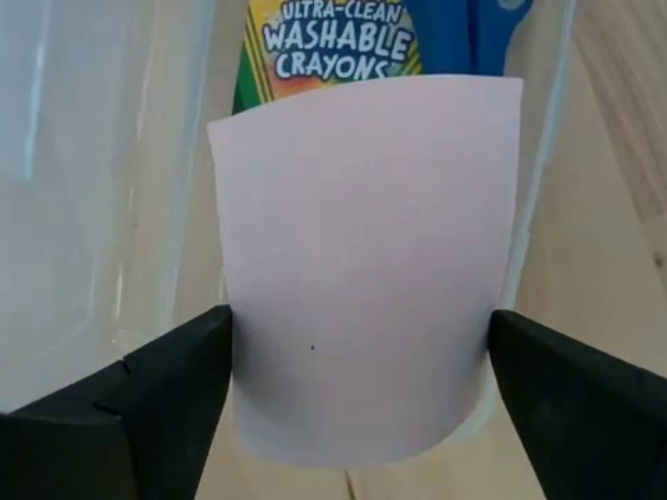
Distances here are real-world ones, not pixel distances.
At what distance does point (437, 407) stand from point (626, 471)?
39 mm

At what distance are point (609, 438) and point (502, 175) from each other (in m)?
0.054

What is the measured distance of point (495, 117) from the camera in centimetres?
9.4

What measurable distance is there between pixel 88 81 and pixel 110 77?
14mm

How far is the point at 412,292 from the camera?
0.301 ft

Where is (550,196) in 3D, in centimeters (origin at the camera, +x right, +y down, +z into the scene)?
(8.1, -2.0, 17.0)

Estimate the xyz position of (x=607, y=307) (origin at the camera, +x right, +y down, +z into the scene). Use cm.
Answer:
(10.1, 2.1, 16.6)

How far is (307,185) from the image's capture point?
0.090 metres

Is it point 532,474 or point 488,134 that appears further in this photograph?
point 532,474

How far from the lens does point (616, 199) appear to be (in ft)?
0.539

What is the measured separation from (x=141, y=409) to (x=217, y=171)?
0.059 m

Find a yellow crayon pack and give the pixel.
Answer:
(327, 40)

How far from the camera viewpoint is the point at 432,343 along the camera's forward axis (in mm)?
95

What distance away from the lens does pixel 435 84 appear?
87mm

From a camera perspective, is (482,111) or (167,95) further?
(167,95)

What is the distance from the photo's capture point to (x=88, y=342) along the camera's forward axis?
229 millimetres

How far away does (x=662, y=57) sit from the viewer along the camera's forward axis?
15.9cm

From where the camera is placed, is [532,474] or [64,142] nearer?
[532,474]
